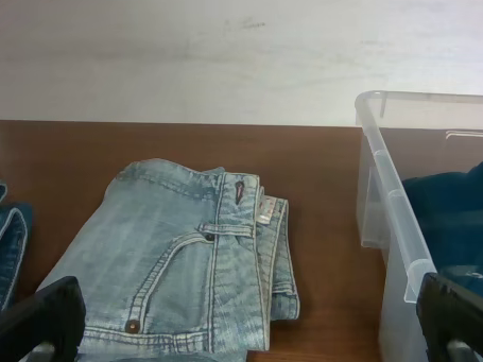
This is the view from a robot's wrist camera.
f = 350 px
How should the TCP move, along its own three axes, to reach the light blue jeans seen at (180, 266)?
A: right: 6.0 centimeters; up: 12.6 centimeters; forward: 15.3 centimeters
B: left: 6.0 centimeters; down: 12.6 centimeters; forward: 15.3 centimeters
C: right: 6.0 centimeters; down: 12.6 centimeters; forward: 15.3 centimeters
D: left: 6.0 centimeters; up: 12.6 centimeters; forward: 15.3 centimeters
B
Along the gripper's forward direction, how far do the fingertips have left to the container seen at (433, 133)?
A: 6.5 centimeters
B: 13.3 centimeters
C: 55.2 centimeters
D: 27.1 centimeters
D
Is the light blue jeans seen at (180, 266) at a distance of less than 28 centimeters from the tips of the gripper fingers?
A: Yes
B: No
A
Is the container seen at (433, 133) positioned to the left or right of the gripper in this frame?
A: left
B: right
B
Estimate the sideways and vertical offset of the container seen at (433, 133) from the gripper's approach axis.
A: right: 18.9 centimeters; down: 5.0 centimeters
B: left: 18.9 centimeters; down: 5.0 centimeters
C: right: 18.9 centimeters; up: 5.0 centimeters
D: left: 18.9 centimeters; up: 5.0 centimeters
A
